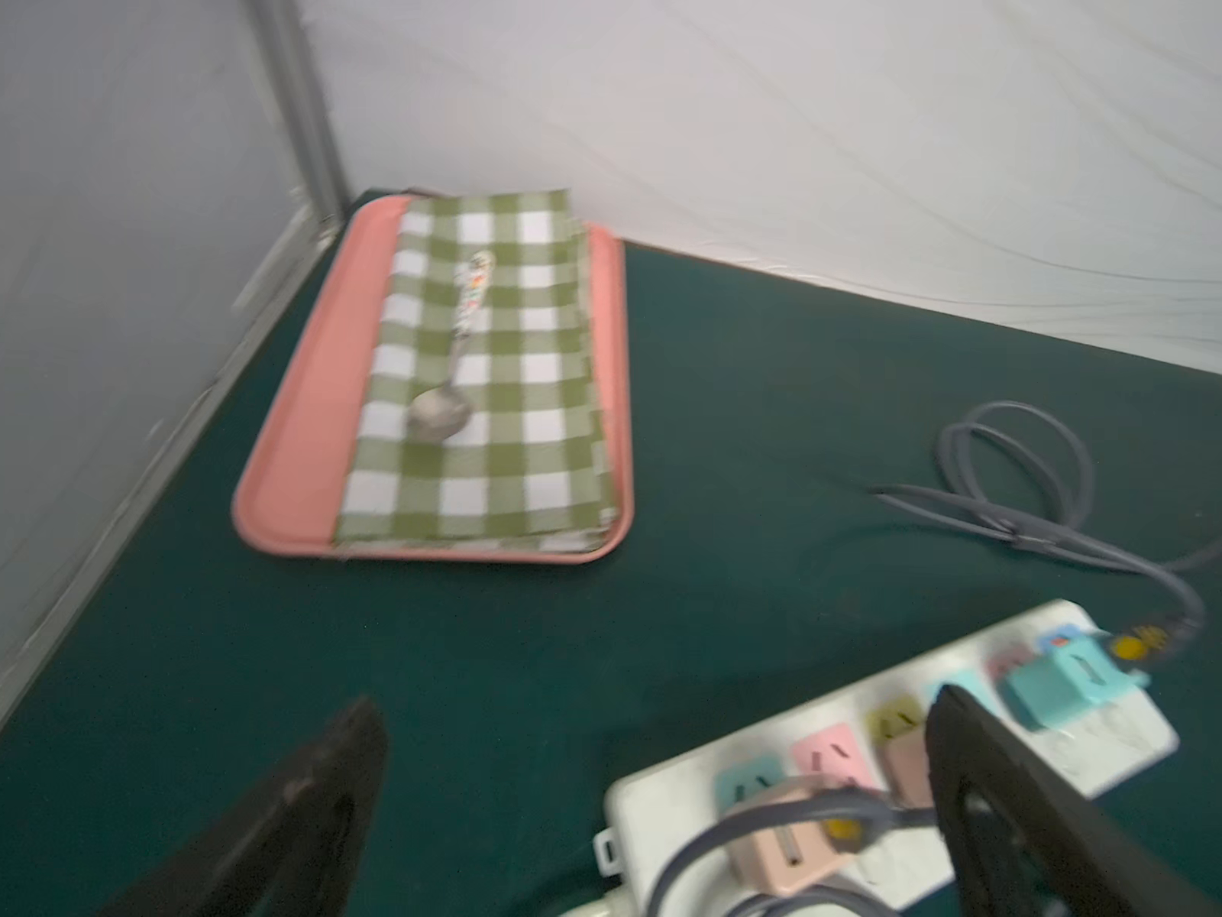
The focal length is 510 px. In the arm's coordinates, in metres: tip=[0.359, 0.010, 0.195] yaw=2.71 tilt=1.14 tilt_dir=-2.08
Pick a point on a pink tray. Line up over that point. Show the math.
Pink tray: at (287, 476)
Spot straight below the gripper: (566, 816)
Error right in the picture ≈ -0.170 m
Error up in the picture ≈ 0.146 m
Picture right, in the arm's axes = (cos(yaw), sin(yaw)) = (cos(2.71), sin(2.71)) = (-0.908, 0.418)
Picture up, in the arm's axes = (-sin(yaw), cos(yaw)) = (-0.418, -0.908)
Move = error right * picture right + error up * picture up = -0.170 * (-0.908, 0.418) + 0.146 * (-0.418, -0.908) = (0.093, -0.204) m
Target = tip + move = (0.359, 0.010) + (0.093, -0.204) = (0.452, -0.194) m
Length of the move = sqrt(0.093^2 + (-0.204)^2) = 0.224 m
Lined up to begin with (within 0.02 m)? 0.224 >= 0.02, so no
